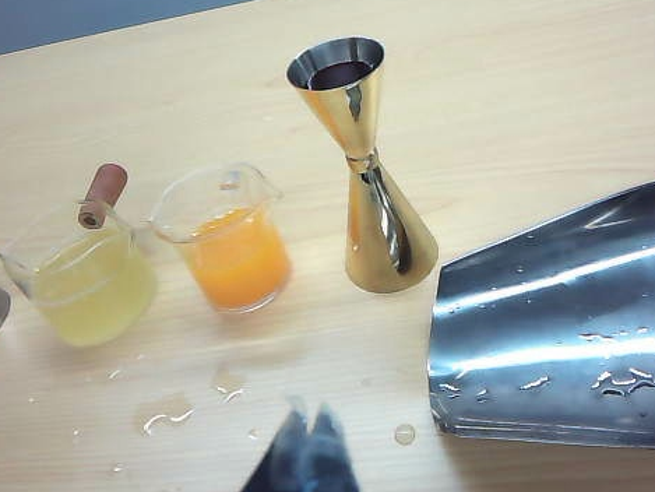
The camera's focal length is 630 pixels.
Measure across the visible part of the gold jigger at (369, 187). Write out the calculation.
Actual span: about 13.2 cm
Opposite edges: (329, 41), (397, 289)
Span in pixels = sqrt((397 - 329)^2 + (289 - 41)^2) = 257 px
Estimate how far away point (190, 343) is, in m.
0.337
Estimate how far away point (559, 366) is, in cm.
27.7
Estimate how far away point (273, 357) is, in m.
0.317
